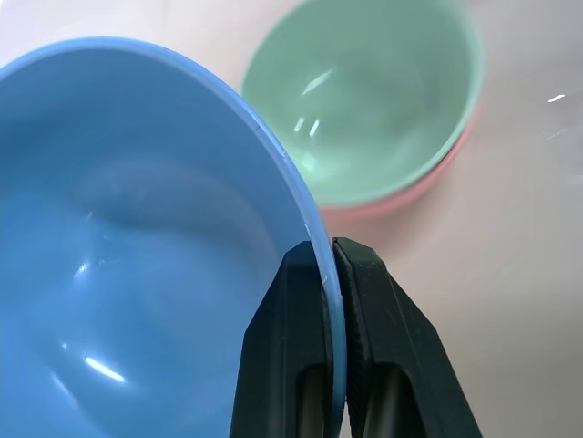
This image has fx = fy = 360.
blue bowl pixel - (137, 237)
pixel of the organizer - organizer not visible
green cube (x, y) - not in view
